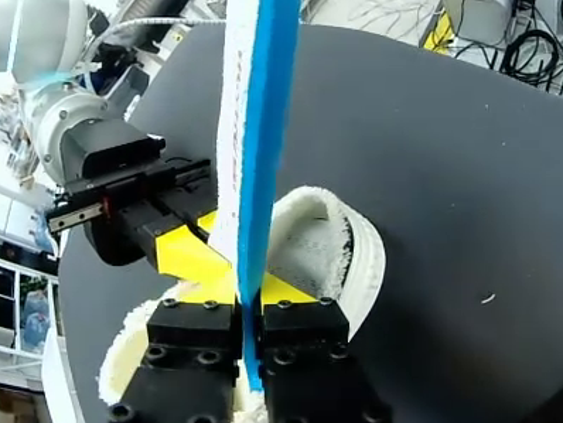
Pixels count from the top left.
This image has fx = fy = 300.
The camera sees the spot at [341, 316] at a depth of 8.5 cm.
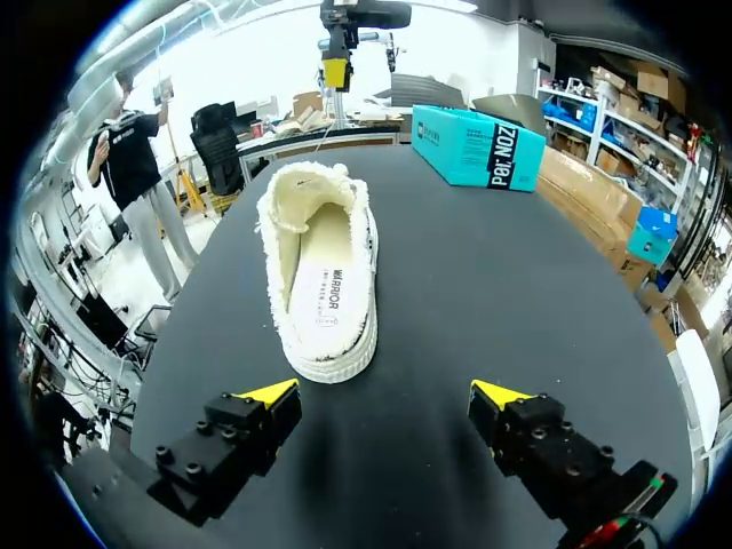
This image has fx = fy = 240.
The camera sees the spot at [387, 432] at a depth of 14.8 cm.
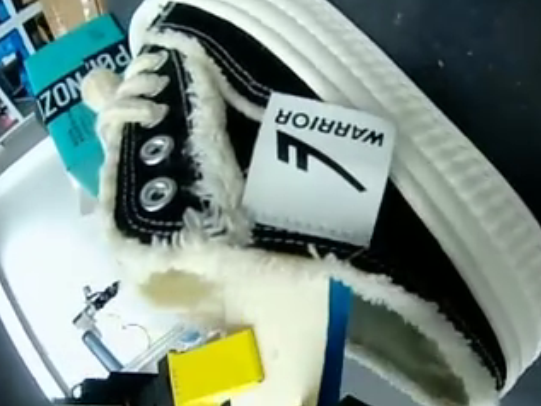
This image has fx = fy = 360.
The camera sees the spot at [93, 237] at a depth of 295.8 cm.
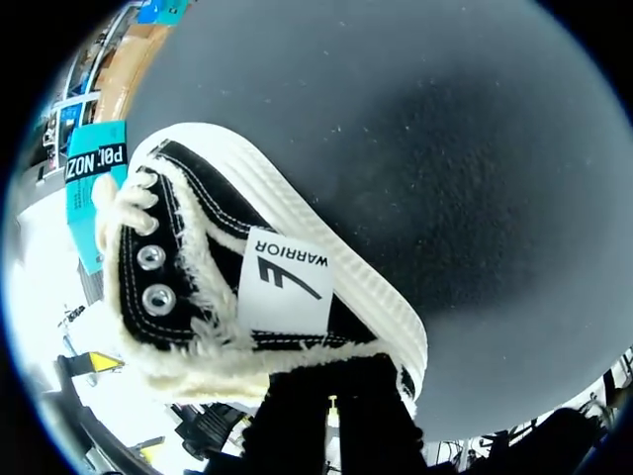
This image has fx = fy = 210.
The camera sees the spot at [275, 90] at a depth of 9.2 cm.
